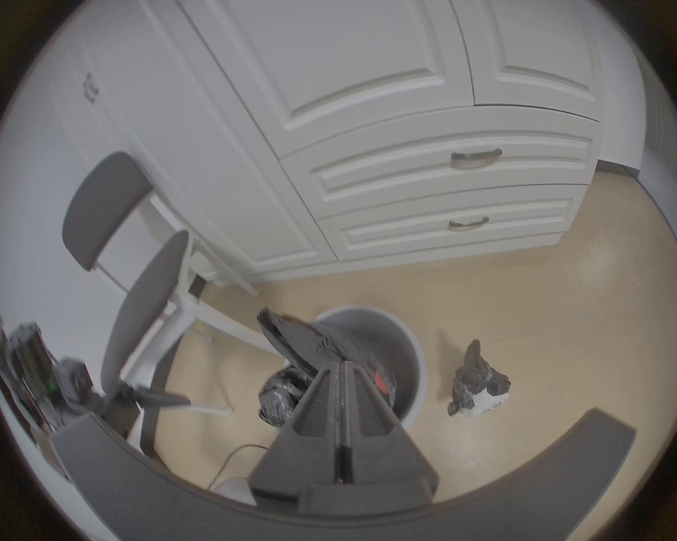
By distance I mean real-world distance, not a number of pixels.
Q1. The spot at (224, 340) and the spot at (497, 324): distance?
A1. 100.0 centimeters

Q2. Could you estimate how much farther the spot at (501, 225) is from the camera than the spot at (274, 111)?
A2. 13.3 centimeters

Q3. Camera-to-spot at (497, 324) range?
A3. 38.0 centimeters

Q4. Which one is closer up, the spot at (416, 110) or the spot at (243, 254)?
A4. the spot at (416, 110)

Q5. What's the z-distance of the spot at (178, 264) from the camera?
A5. 28.8 centimeters

